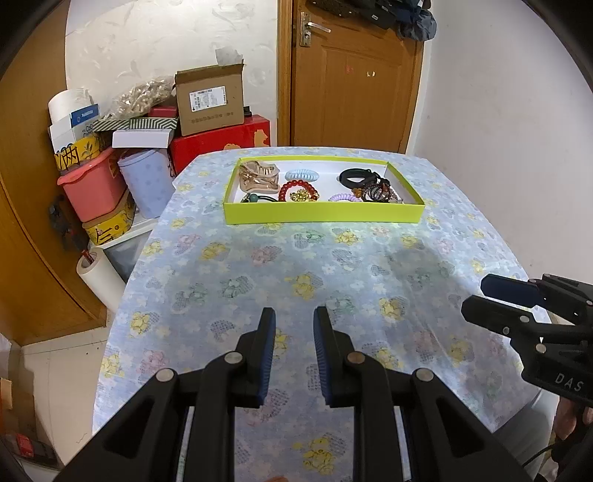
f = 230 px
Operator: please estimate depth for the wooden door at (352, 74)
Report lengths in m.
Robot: approx. 0.838 m
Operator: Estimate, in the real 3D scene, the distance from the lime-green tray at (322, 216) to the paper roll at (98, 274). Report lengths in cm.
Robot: approx. 77.9 cm
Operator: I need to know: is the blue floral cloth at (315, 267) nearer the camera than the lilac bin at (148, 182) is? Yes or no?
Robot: yes
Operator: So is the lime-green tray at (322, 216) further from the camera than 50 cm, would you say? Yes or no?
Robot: no
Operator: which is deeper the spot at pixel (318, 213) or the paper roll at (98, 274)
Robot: the paper roll at (98, 274)
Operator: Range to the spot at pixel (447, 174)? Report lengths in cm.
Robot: approx. 114.4 cm
